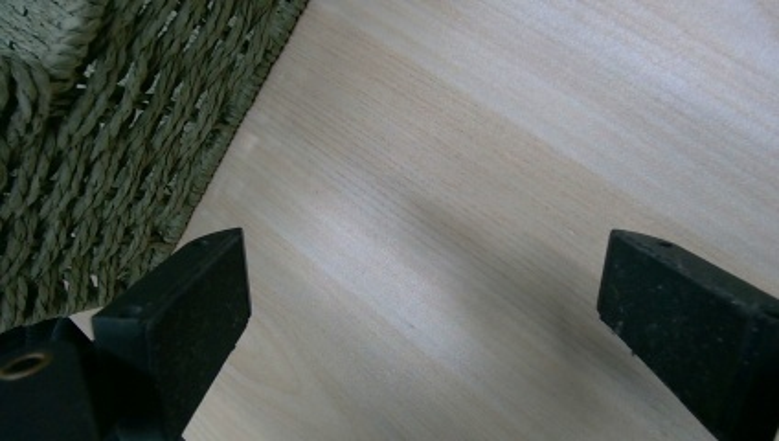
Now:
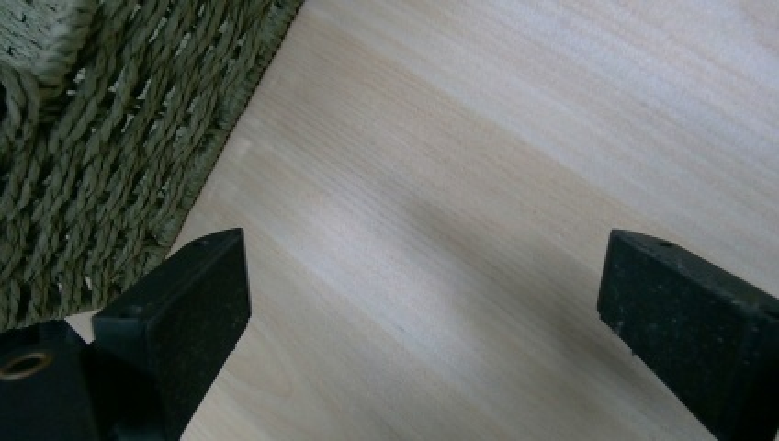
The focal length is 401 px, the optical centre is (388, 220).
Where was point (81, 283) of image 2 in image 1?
[88, 280]
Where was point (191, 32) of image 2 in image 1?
[201, 25]
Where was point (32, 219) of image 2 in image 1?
[39, 215]
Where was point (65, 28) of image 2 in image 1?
[77, 20]
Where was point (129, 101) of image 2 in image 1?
[138, 96]
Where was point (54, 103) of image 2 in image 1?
[64, 97]
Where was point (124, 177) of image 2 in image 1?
[131, 173]
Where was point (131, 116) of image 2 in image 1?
[140, 111]
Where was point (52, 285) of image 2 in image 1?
[58, 282]
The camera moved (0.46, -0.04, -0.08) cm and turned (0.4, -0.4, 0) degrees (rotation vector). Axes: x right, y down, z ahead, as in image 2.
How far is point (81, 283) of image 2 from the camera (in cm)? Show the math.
In image 1: (88, 280)
Lens distortion: small
With the camera's turn undone = (88, 280) rotated by (-0.4, 0.4, 0) degrees = (92, 283)
Disparity in x = 92 - 81 = 11 px
Pixels from centre = 92 - 388 = -296 px
Depth = (focal length * move right - pixels from centre * move ahead) / disparity = (401 * 0.46 - (-296) * (-0.08)) / 11 = (184.46 - 23.68) / 11 = 160.78 / 11 = 14.6 cm
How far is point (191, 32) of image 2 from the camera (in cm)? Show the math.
In image 1: (201, 25)
Lens distortion: small
With the camera's turn undone = (201, 25) rotated by (-0.4, 0.4, 0) degrees = (205, 29)
Disparity in x = 205 - 191 = 14 px
Pixels from centre = 205 - 388 = -183 px
Depth = (focal length * move right - pixels from centre * move ahead) / disparity = (401 * 0.46 - (-183) * (-0.08)) / 14 = (184.46 - 14.64) / 14 = 169.82 / 14 = 12.1 cm
